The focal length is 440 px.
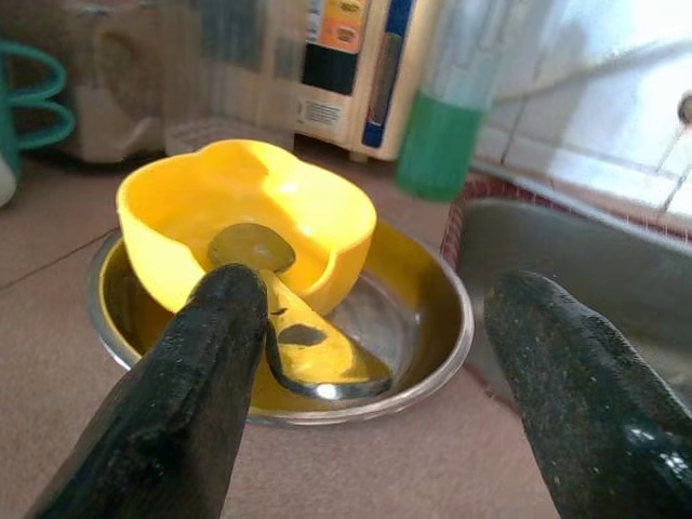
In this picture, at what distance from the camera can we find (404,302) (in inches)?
9.11

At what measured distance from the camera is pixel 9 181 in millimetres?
227

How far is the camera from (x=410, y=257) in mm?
240

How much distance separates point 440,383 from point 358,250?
0.062 meters

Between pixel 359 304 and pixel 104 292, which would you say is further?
pixel 359 304

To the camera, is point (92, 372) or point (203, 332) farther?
point (92, 372)

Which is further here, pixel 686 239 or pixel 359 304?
pixel 686 239

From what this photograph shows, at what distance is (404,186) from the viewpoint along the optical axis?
37.6cm

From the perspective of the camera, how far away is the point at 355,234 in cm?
19.6

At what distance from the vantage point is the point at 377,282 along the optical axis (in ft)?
0.803

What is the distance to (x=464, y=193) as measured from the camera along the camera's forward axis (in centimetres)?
41.3

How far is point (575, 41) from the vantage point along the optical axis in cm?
44.4

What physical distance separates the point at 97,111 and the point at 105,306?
171mm

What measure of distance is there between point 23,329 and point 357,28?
0.963ft

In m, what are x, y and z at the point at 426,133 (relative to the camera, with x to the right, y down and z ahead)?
(0.062, -0.102, 0.348)

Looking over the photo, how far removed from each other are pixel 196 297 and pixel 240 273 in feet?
0.040

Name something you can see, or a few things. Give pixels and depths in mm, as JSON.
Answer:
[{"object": "metal spoon", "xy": [287, 323], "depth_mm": 138}, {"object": "yellow bowl", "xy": [243, 216], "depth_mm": 230}]

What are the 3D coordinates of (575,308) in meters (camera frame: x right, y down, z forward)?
(0.041, 0.009, 0.079)
